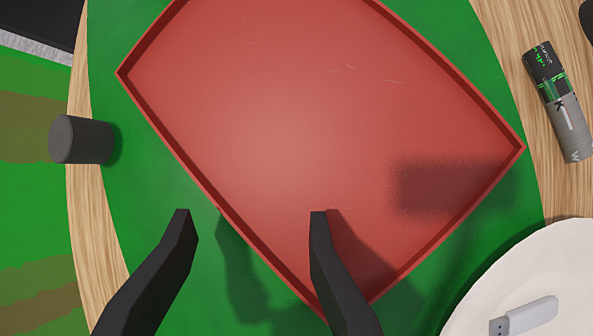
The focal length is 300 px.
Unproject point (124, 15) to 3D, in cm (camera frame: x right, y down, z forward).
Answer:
(-14.1, -12.5, 19.3)

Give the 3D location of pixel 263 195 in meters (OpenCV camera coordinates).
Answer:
(-0.018, 0.015, 0.164)

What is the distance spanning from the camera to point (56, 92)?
17.15 inches

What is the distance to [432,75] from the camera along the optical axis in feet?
0.477

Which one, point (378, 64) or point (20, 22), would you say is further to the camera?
point (20, 22)

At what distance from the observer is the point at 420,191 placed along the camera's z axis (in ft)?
0.483

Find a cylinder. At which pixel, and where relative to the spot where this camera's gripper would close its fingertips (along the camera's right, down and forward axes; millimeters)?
(80, 140), offset (-118, -48, 11)

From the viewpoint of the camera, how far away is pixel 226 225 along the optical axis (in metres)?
0.173

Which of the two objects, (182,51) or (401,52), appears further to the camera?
(182,51)

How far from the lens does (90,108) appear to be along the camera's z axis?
0.200 metres

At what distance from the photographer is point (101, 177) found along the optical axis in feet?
0.645

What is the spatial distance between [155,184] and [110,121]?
6.6 cm

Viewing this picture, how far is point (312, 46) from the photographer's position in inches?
6.25

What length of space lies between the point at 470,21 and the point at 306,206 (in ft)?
0.485

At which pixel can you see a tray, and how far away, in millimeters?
(320, 129), 158 millimeters

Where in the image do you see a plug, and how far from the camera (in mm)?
(525, 318), 123 mm

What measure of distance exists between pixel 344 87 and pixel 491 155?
9.0cm

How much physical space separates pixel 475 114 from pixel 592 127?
0.098m

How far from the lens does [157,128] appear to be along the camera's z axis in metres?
0.170

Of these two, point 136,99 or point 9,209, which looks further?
point 9,209

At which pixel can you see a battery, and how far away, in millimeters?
[560,101], 116 millimeters
